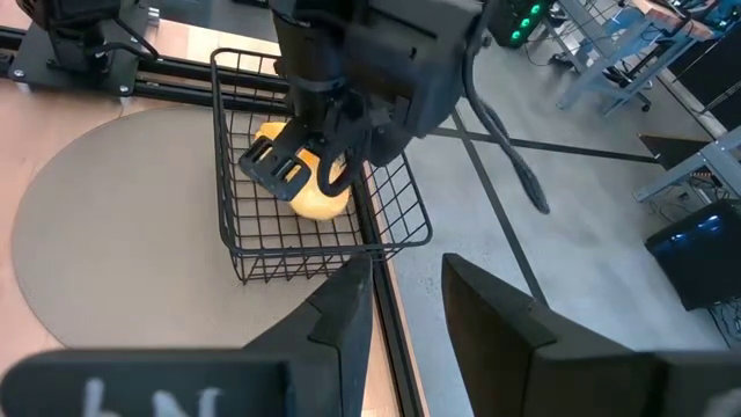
From the wrist camera's view, if the gripper slides right, is it moving toward or away from the yellow fruit at (315, 206)?
away from

If the gripper pushed the yellow fruit at (315, 206) sideways away from itself, which way would the yellow fruit at (315, 206) slide, right or left, from the camera's view?
left

